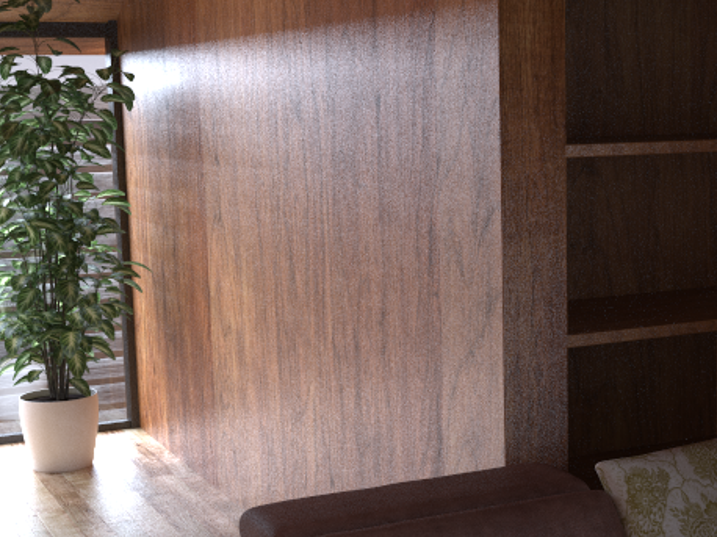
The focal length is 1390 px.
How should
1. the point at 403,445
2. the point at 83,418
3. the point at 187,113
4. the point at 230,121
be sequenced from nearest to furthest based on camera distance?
the point at 403,445, the point at 230,121, the point at 187,113, the point at 83,418

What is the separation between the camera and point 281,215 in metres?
3.82

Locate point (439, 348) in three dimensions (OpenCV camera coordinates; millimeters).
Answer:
(172, 171, 2957)

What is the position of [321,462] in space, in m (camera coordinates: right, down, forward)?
(-0.10, 0.51, 3.67)

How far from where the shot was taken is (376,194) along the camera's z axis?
3.20m

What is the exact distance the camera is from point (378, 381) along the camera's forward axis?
3278 mm

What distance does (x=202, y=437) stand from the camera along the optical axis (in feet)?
15.4

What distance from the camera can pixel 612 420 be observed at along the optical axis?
3307 mm

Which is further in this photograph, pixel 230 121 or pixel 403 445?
pixel 230 121

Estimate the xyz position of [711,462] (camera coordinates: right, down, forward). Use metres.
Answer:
(0.65, 0.36, 2.50)

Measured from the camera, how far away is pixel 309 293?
12.0 feet

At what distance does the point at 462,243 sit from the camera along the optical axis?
111 inches

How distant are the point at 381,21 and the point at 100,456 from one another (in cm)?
253

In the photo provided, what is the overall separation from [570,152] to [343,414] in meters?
1.09

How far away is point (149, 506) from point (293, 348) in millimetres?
950

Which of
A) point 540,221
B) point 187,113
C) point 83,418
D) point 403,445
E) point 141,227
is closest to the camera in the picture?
point 540,221

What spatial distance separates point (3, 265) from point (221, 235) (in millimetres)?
1084

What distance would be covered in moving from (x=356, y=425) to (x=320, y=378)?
25 centimetres

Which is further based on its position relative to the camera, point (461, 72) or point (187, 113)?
point (187, 113)

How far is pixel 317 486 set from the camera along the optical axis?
372 centimetres

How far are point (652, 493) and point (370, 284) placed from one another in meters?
1.04

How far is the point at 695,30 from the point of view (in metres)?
3.29

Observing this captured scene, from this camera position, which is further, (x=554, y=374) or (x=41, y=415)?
(x=41, y=415)
